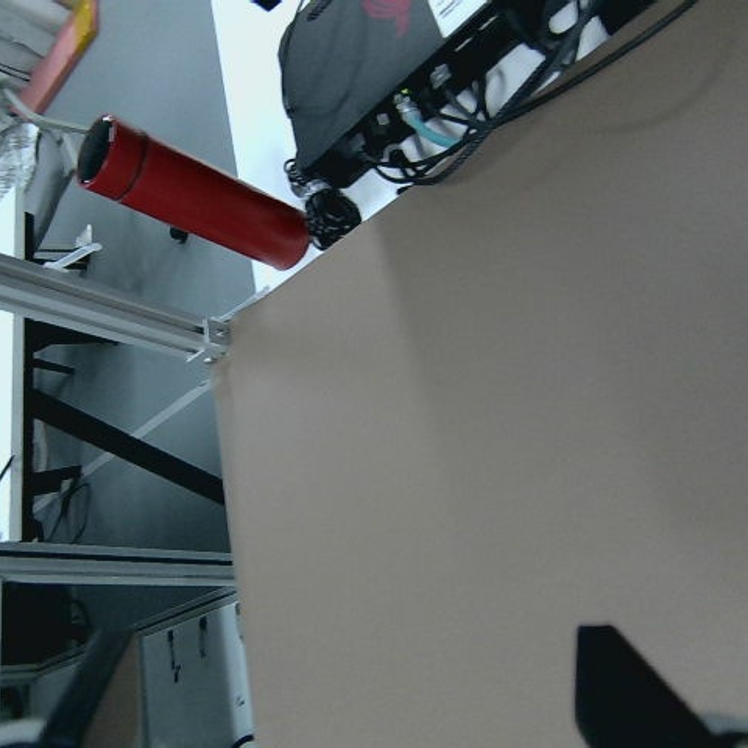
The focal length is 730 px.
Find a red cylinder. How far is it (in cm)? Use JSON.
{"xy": [125, 164], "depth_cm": 62.7}
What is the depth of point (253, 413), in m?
0.713
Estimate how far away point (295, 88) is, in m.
0.700
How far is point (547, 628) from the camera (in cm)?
44.1
